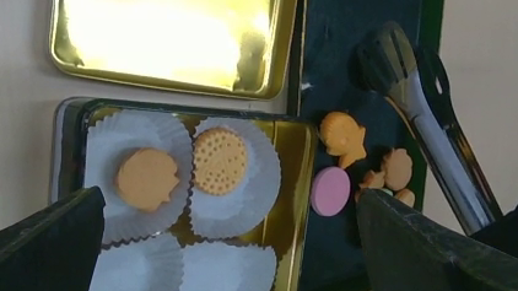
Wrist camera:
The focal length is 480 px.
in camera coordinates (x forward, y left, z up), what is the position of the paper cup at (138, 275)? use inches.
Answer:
[12.8, 3.0, -3.5]
